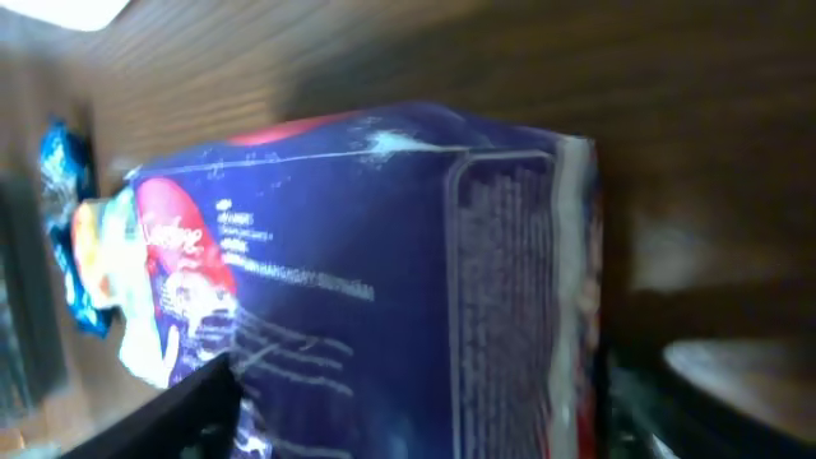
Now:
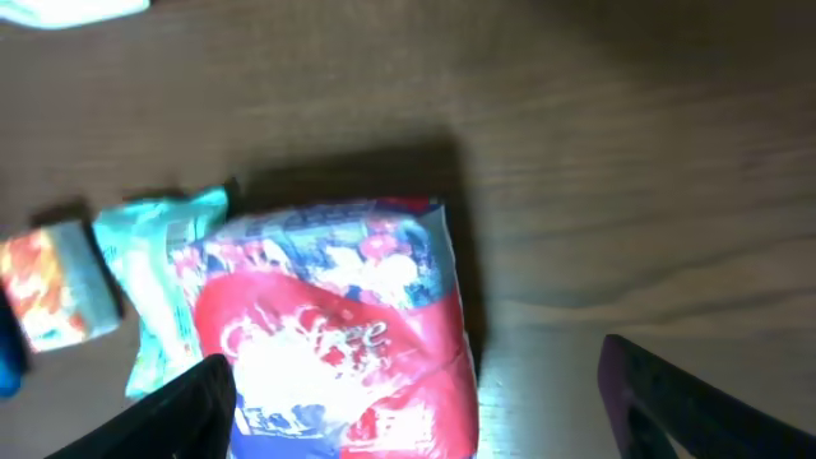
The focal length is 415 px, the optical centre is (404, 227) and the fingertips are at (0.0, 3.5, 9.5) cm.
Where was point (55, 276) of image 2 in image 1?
[91, 243]
